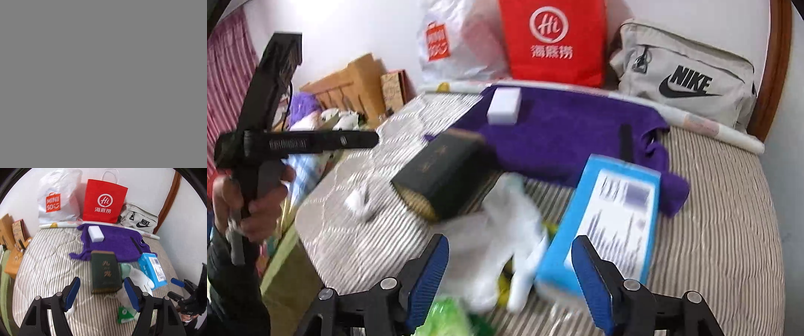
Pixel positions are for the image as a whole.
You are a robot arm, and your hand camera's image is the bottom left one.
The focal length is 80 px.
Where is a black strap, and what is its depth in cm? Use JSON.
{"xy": [135, 245], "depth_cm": 40.9}
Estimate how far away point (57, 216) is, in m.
0.32
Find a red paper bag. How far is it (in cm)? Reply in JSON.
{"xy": [103, 203], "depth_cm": 37.0}
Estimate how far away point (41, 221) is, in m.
0.32
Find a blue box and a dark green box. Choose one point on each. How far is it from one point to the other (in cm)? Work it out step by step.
Blue box: at (152, 270), depth ≈ 25.7 cm
Dark green box: at (105, 272), depth ≈ 20.5 cm
Offset in the image plane ≈ 18.1 cm
Depth offset = 25.7 - 20.5 = 5.2 cm
Distance = √(offset in the image plane² + depth offset²) = √(18.1² + 5.2²) = 18.8 cm
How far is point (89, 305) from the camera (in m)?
0.20
